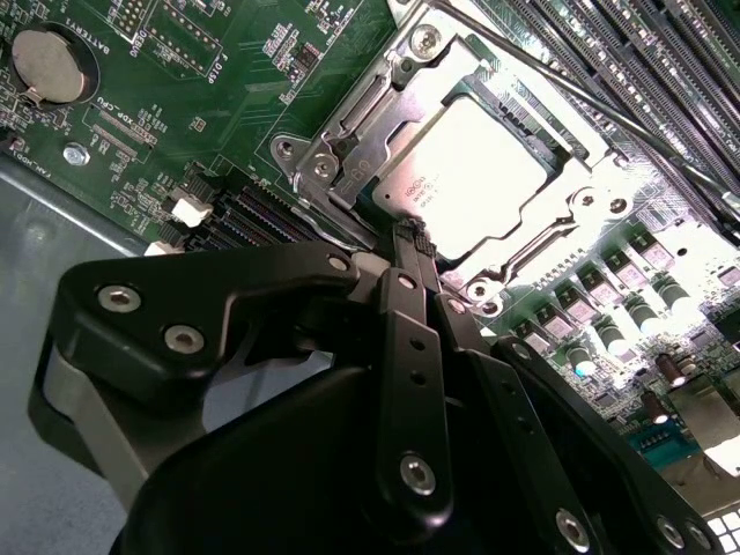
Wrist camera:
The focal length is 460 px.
* **depth of the point at <189, 323>:** 7.6cm.
* **the point at <685, 363> or the point at <468, 80> in front:** The point at <468, 80>.
* **depth to the point at <93, 91>:** 13.7cm.
* **the point at <362, 185> depth (from camera):** 14.3cm.
* **z offset the point at <697, 377> from the point at <523, 487>:** 11.7cm.
* **est. distance the point at <523, 487> to the point at <362, 185>:** 9.9cm.
* **distance the point at <468, 80> to the point at <93, 91>:** 11.2cm.
* **3D dist the point at <697, 377> to the point at <685, 363>:** 1.1cm.
